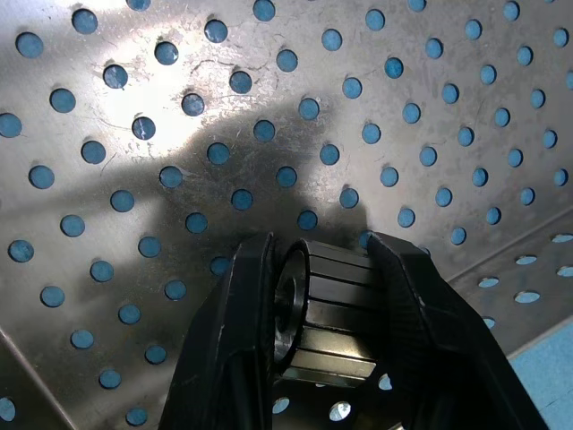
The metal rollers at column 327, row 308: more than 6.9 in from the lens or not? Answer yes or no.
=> no
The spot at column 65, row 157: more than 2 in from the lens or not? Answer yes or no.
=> yes
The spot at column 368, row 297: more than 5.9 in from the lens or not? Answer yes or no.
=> no
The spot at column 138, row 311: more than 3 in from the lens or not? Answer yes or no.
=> yes
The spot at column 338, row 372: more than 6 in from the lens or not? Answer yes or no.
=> no
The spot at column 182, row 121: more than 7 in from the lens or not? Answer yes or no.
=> no
